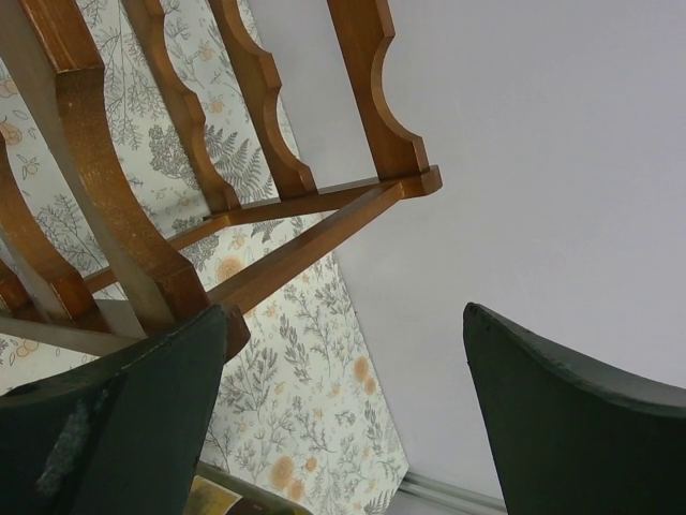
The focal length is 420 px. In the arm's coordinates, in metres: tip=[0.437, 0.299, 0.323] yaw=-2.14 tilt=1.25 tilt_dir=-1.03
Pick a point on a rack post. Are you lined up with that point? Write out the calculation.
Rack post: at (161, 258)
Where the gripper would land if lowered straight down: (41, 322)
Gap right in the image: about -0.041 m (measured parallel to the ground, though from here the point appears right of the landing spot)
Gap up in the image: about 0.021 m
Image right, in the arm's axes = (cos(yaw), sin(yaw)) = (cos(-2.14), sin(-2.14)) = (-0.539, -0.842)
Image up, in the arm's axes = (-sin(yaw), cos(yaw)) = (0.842, -0.539)
Move = gap right * image right + gap up * image up = -0.041 * (-0.539, -0.842) + 0.021 * (0.842, -0.539) = (0.040, 0.023) m
New position = tip + move = (0.437, 0.299) + (0.040, 0.023) = (0.477, 0.322) m
Distance to move = sqrt(0.040^2 + 0.023^2) = 0.046 m
Lined up (within 0.02 m)? 0.046 >= 0.02, so no
